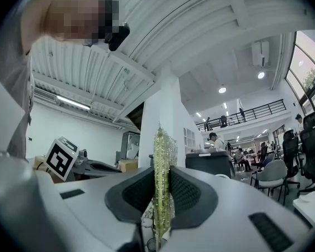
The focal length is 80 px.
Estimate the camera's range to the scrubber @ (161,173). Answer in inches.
Approximately 3.5 in.
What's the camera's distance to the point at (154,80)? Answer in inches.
It's roughly 64.0 in from the lens.
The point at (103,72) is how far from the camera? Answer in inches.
62.3 in or so.
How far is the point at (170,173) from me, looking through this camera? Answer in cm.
The camera is 9.6 cm from the point at (170,173).
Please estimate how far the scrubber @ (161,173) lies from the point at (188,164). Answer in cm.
It's about 102.4 cm.
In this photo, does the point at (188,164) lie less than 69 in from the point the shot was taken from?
Yes.
